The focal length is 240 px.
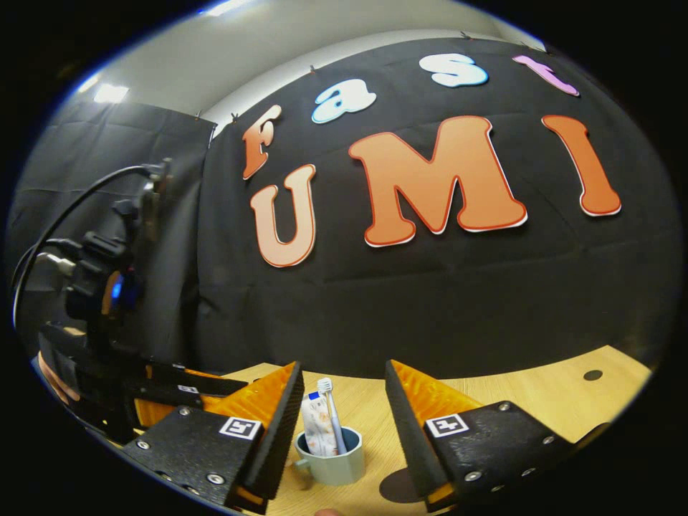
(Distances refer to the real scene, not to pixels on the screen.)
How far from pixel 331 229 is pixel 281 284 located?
28.2cm

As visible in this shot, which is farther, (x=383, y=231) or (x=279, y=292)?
(x=279, y=292)

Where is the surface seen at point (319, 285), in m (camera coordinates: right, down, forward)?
(-0.067, 0.088, 0.637)

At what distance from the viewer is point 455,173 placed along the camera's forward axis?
1.379 feet

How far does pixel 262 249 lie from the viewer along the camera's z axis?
30.87 inches

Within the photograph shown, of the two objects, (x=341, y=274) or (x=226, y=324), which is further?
(x=226, y=324)

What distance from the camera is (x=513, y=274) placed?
375 mm

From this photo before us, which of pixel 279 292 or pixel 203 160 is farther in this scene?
pixel 203 160

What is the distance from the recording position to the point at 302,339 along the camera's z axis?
68.3 cm

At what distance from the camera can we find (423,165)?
457 millimetres

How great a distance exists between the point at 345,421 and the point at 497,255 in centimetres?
49.4

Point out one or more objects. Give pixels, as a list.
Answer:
- cup (332, 464)

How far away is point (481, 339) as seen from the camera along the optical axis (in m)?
0.413

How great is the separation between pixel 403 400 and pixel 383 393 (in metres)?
0.482

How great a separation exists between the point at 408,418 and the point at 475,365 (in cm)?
49.4

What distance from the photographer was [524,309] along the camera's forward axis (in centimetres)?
36.1

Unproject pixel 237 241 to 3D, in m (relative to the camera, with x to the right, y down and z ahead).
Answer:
(-0.436, -0.077, 0.873)

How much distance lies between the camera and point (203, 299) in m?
0.841
